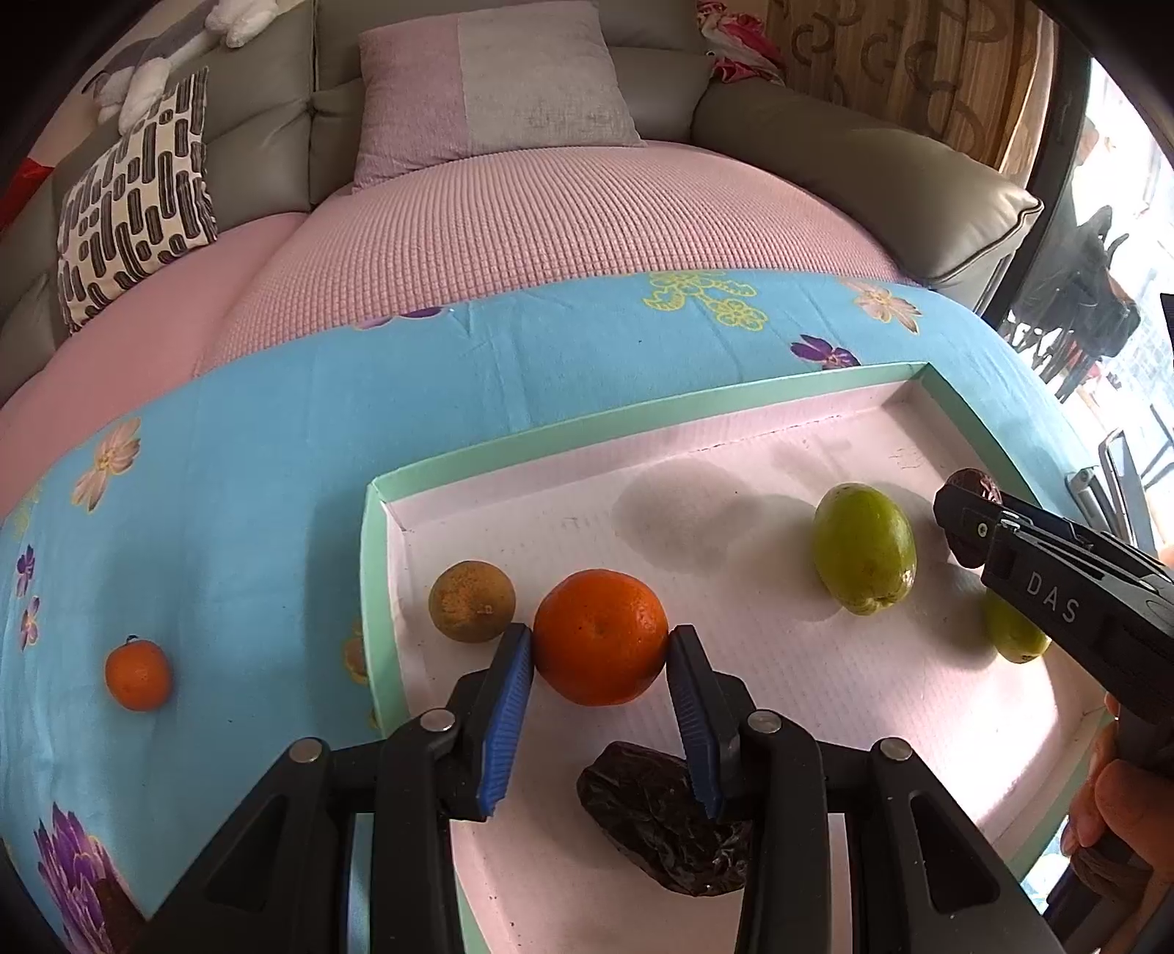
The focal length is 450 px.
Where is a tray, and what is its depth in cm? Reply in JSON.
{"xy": [682, 494], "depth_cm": 17.4}
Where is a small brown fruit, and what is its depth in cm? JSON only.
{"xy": [470, 601], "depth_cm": 12.5}
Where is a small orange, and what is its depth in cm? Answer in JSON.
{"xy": [601, 627], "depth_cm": 10.9}
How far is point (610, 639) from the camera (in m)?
0.108
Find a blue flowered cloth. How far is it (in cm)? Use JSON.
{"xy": [226, 461], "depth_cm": 17.6}
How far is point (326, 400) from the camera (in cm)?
19.8
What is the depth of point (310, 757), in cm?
6.0
